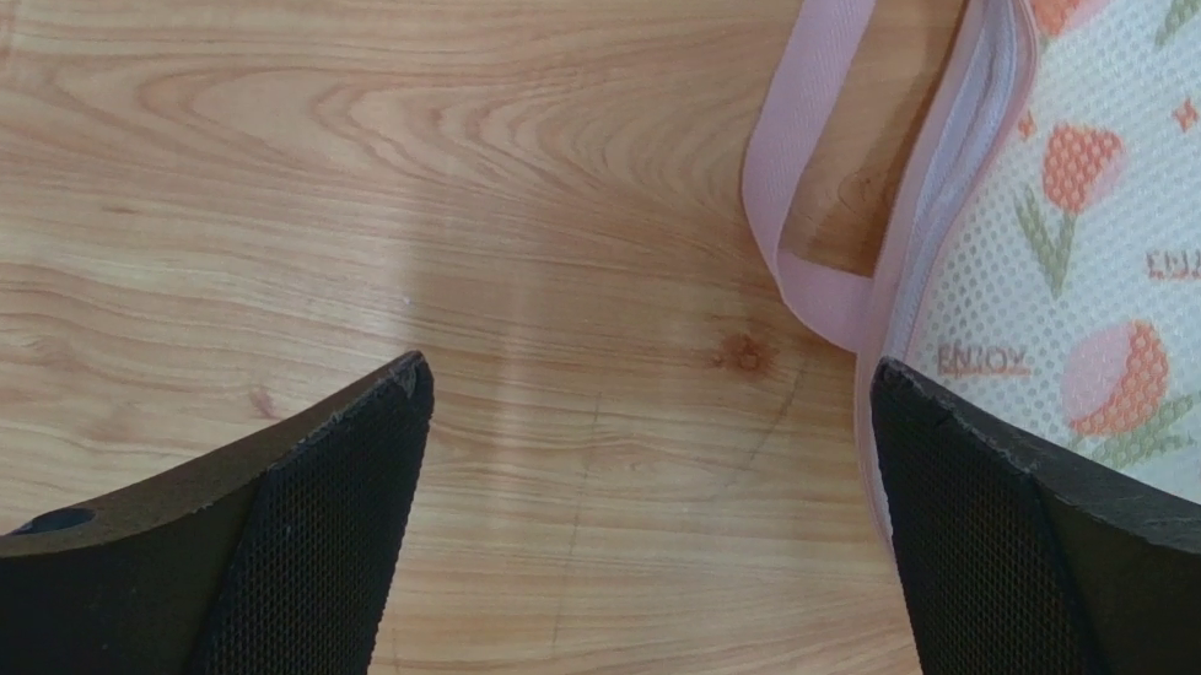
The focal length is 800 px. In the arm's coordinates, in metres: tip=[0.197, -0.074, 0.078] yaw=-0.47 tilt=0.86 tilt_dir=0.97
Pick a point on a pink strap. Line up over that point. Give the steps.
Pink strap: pixel (824, 293)
Spot straight below the gripper: (613, 334)
Gap right in the image ≈ 0.061 m
Gap up in the image ≈ 0.011 m
Image right, in the arm's axes = (cos(yaw), sin(yaw)) = (cos(-0.47), sin(-0.47)) = (0.892, -0.453)
Image up, in the arm's axes = (-sin(yaw), cos(yaw)) = (0.453, 0.892)
Move = gap right · image right + gap up · image up = 0.061 · (0.892, -0.453) + 0.011 · (0.453, 0.892) = (0.059, -0.018) m
Target = tip + move = (0.197, -0.074) + (0.059, -0.018) = (0.256, -0.092) m
Distance to move = √(0.059² + (-0.018)²) = 0.062 m
Lined up before moving (within 0.02 m)? 0.062 ≥ 0.02, so no
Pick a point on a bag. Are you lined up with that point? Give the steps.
Bag: pixel (1147, 281)
Spot straight below the gripper: (613, 334)
Gap right in the image ≈ 0.123 m
Gap up in the image ≈ 0.016 m
Image right, in the arm's axes = (cos(yaw), sin(yaw)) = (cos(-0.47), sin(-0.47)) = (0.892, -0.453)
Image up, in the arm's axes = (-sin(yaw), cos(yaw)) = (0.453, 0.892)
Move = gap right · image right + gap up · image up = 0.123 · (0.892, -0.453) + 0.016 · (0.453, 0.892) = (0.117, -0.041) m
Target = tip + move = (0.197, -0.074) + (0.117, -0.041) = (0.314, -0.115) m
Distance to move = √(0.117² + (-0.041)²) = 0.124 m
Lined up (within 0.02 m)? 0.124 ≥ 0.02, so no
